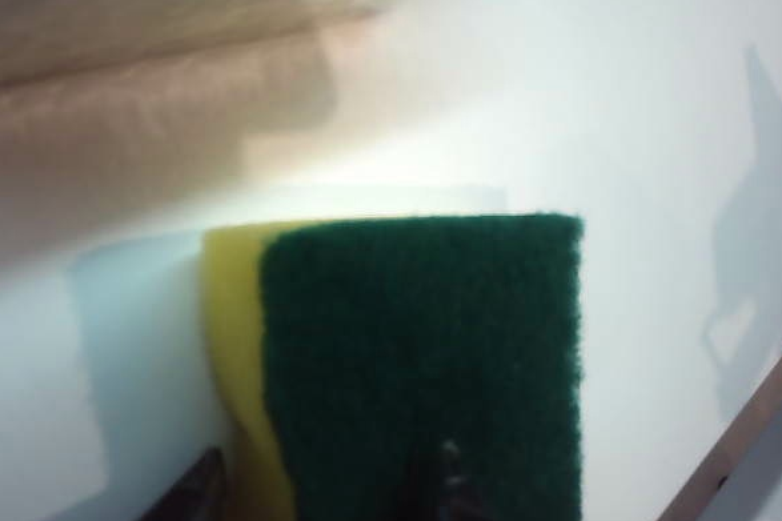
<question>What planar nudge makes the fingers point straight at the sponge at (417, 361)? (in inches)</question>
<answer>Right by 0.5 in and up by 0.7 in</answer>
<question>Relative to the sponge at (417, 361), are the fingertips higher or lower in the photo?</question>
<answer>Lower</answer>
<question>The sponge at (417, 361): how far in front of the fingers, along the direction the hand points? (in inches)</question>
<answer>0.2 in</answer>
